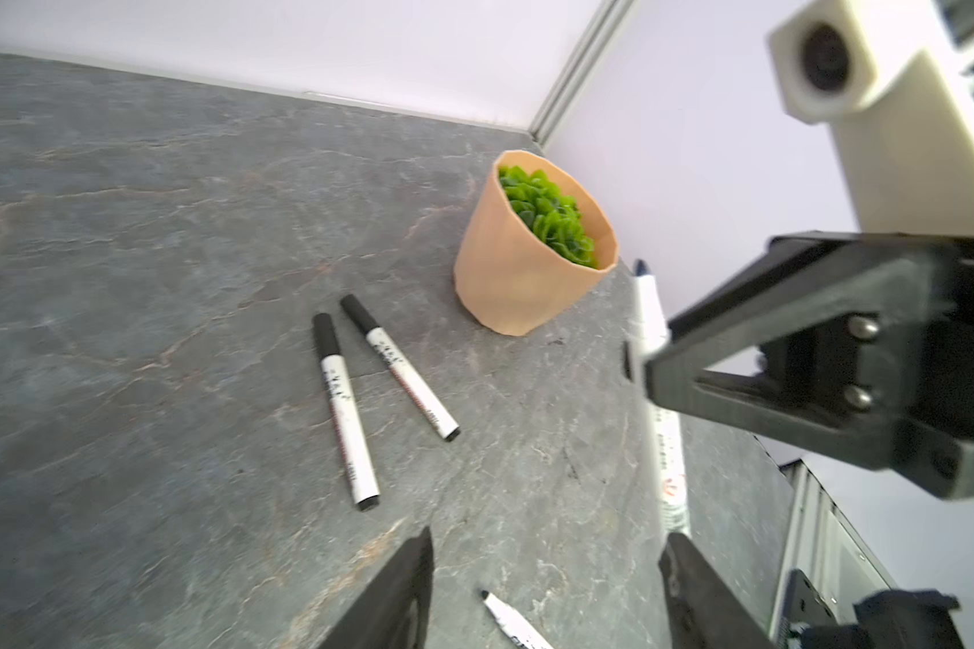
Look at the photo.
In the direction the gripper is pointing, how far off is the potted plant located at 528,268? approx. 24.6 cm
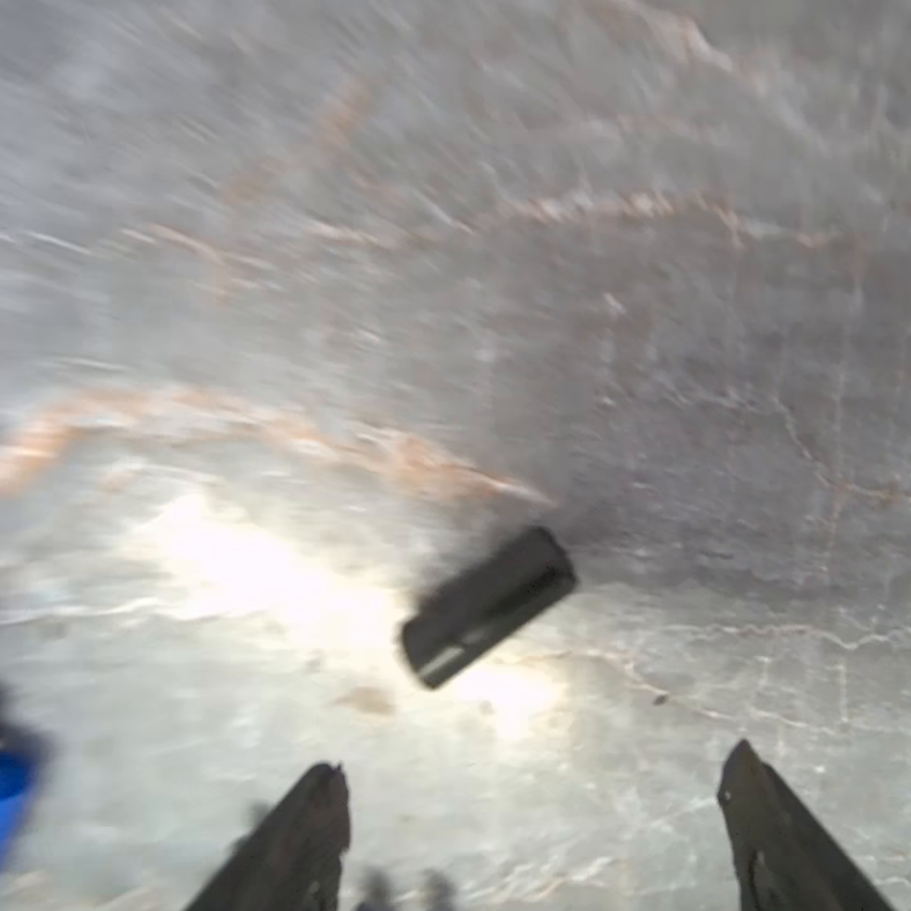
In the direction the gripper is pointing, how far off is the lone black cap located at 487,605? approx. 2.7 cm
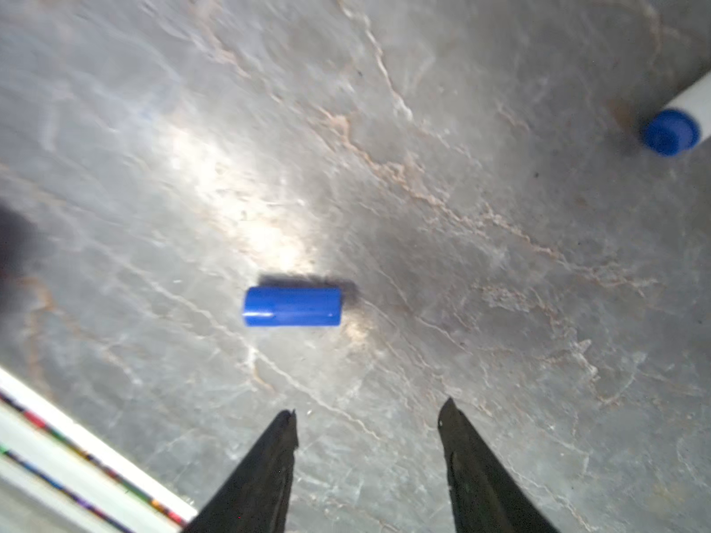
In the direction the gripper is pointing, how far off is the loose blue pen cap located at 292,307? approx. 2.7 cm
